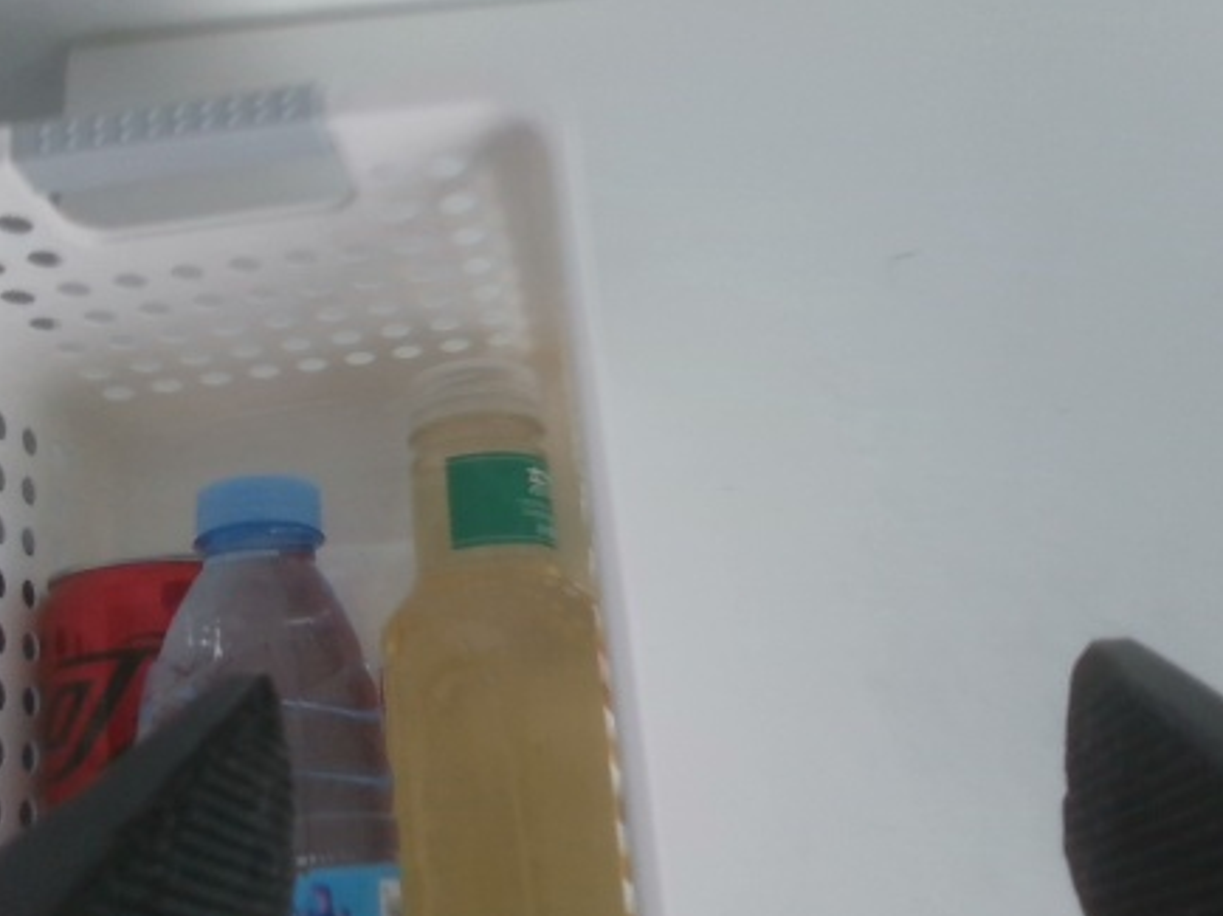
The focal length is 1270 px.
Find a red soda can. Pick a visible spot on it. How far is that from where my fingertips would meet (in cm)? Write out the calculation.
Where the fingertips would meet: pixel (703, 740), depth ≈ 11.9 cm
Red soda can: pixel (102, 683), depth ≈ 33.9 cm
Ahead = object depth - fingertip depth = 33.9 - 11.9 = 22.0 cm
Right of the fingertips ≈ -15.2 cm
Down from the fingertips ≈ 3.7 cm
Straight-line distance = sqrt(ahead^2 + right^2 + down^2) = sqrt(22.0^2 + (-15.2)^2 + 3.7^2) = 27.0 cm
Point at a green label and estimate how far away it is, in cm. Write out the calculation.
Position in the image: (503, 500)
Edge pixels: (450, 502), (551, 499)
Size in pixels = sqrt((551 - 450)^2 + (502 - 499)^2) = 101 px
Actual size ≈ 2.7 cm
Distance from the camera = focal length * actual size / size in pixels = 1270 * 2.7 / 101 = 34.0 cm
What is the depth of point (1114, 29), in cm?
46.8
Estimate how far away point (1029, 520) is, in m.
0.411
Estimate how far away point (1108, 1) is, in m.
0.472
